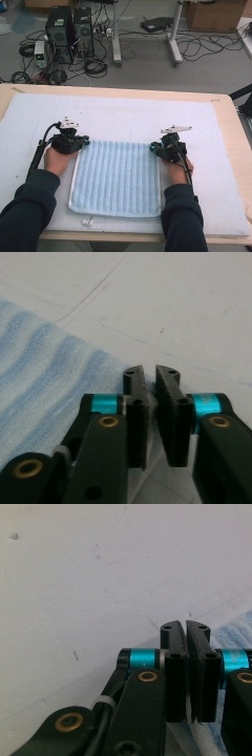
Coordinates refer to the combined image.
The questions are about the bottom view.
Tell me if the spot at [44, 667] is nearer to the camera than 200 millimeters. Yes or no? yes
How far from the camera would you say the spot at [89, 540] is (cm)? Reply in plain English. Relative to the camera, the spot at [89, 540] sits at a depth of 16.4 centimeters.
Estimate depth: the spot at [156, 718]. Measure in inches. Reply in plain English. The distance from the camera to the spot at [156, 718] is 2.1 inches.
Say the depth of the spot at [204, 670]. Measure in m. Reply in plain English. From the lens, the spot at [204, 670] is about 0.071 meters away.
